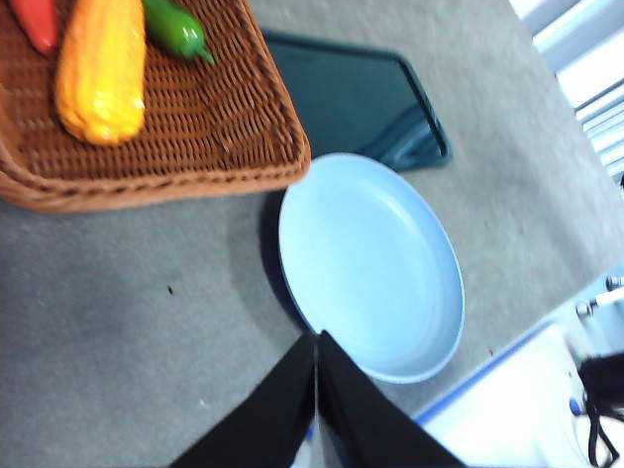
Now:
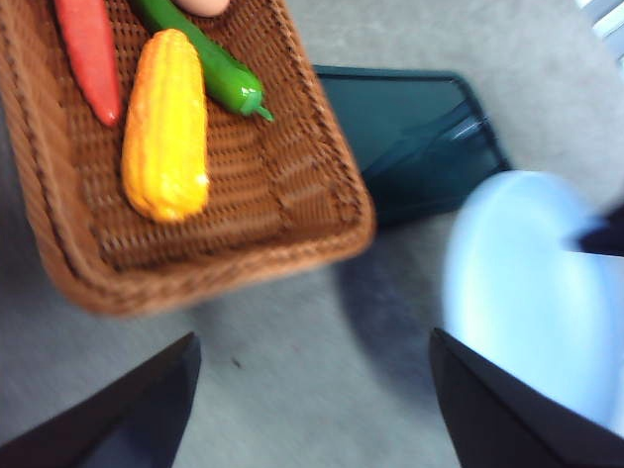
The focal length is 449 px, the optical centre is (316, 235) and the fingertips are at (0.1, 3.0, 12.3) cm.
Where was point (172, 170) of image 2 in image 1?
[106, 88]
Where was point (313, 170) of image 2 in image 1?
[254, 113]
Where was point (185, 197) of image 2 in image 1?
[120, 116]
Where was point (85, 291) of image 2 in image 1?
[13, 184]
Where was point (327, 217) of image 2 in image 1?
[267, 157]
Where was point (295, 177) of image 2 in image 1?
[236, 120]
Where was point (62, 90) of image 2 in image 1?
out of view
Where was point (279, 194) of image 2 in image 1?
[220, 137]
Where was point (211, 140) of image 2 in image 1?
[151, 81]
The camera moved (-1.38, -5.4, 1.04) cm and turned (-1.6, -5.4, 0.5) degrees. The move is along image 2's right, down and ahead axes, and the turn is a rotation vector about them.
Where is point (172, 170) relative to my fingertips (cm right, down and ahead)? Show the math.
Match in image 1: (106, 88)
Lens distortion: small
Without the rotation = (106, 88) rotated by (1.6, 5.4, -0.5) degrees = (153, 82)
Shift in y = 82 − 170 = -88 px
Pixels from centre = 82 − 235 = -153 px
Depth = (focal length × move down − pixels from centre × move ahead) ÷ shift = (449 × (-5.4) − (-153) × 1.04) ÷ (-88) = (-2424.6 − (-159.12)) ÷ (-88) = -2265.48 ÷ (-88) = 25.7 cm
Right of the camera = (x − centre x) × depth ÷ focal length = (172 − 316) × 25.7 ÷ 449 = -8.2 cm
Down from the camera = (y − centre y) × depth ÷ focal length = (170 − 235) × 25.7 ÷ 449 = -3.7 cm
Offset = (right, down, depth) − fingertips = (-8.2, -3.7, 25.7) − (0.1, 3.0, 12.3) = (-8.3, -6.7, 13.4) cm
Would closing now pinch that exact spot? no
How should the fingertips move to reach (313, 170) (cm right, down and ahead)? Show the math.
Match in image 1: (254, 113)
Lens distortion: small
Without the rotation = (254, 113) rotated by (1.6, 5.4, -0.5) degrees = (295, 101)
Shift in y = 101 − 170 = -69 px
Pixels from centre = 101 − 235 = -134 px
Depth = (focal length × move down − pixels from centre × move ahead) ÷ shift = (449 × (-5.4) − (-134) × 1.04) ÷ (-69) = (-2424.6 − (-139.36)) ÷ (-69) = -2285.24 ÷ (-69) = 33.1 cm
Right of the camera = (x − centre x) × depth ÷ focal length = (313 − 316) × 33.1 ÷ 449 = -0.2 cm
Down from the camera = (y − centre y) × depth ÷ focal length = (170 − 235) × 33.1 ÷ 449 = -4.8 cm
Offset = (right, down, depth) − fingertips = (-0.2, -4.8, 33.1) − (0.1, 3.0, 12.3) = (-0.3, -7.8, 20.8) cm
Would closing now pinch that exact spot? no
